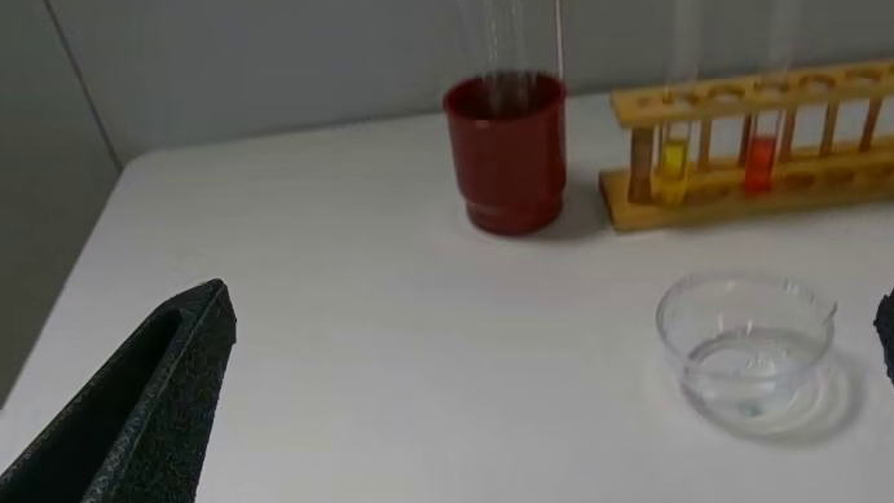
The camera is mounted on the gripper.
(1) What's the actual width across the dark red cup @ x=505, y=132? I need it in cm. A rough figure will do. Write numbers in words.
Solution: seven centimetres
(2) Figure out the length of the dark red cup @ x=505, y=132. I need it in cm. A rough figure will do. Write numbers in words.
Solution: eleven centimetres
